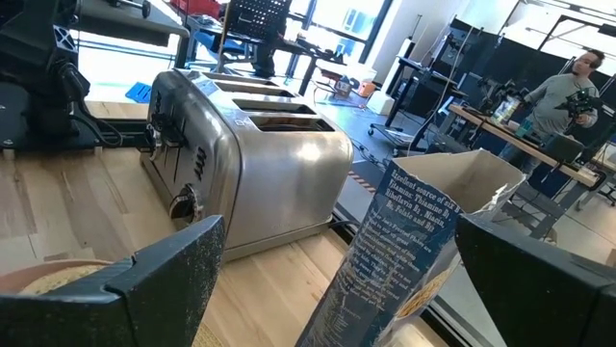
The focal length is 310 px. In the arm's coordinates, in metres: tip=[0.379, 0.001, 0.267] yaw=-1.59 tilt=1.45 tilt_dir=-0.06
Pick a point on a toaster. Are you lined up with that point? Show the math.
Toaster: pixel (246, 159)
Spot straight below the gripper: below the picture
Error right in the picture: about -0.055 m
Error up in the picture: about 0.241 m
Picture right, in the arm's axes = (cos(yaw), sin(yaw)) = (cos(-1.59), sin(-1.59)) = (-0.019, -1.000)
Picture up, in the arm's axes = (-sin(yaw), cos(yaw)) = (1.000, -0.019)
Move = error right * picture right + error up * picture up = -0.055 * (-0.019, -1.000) + 0.241 * (1.000, -0.019) = (0.242, 0.050) m
New position = tip + move = (0.379, 0.001) + (0.242, 0.050) = (0.621, 0.051) m
Distance to move = sqrt(0.242^2 + 0.050^2) = 0.247 m
Lined up (within 0.02 m)? 0.247 >= 0.02, so no
